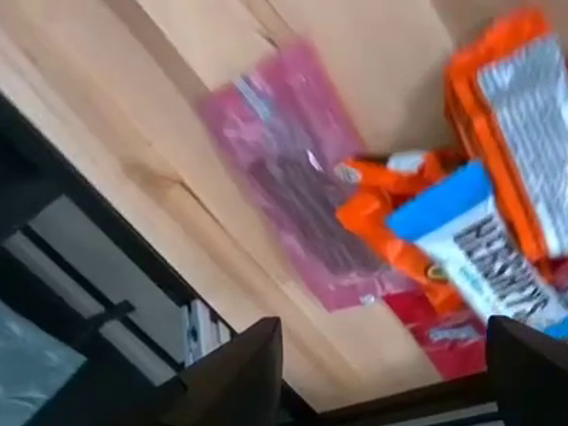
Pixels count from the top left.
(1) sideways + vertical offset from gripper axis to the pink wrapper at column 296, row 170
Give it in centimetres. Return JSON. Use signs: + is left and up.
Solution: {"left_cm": 3.2, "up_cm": 2.2}
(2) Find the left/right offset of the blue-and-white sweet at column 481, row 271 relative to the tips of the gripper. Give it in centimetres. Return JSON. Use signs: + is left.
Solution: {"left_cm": -3.6}
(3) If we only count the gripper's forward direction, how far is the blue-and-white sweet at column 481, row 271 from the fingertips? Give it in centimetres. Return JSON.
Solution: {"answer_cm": 5.2}
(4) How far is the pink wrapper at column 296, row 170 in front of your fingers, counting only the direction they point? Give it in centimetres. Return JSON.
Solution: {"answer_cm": 9.6}
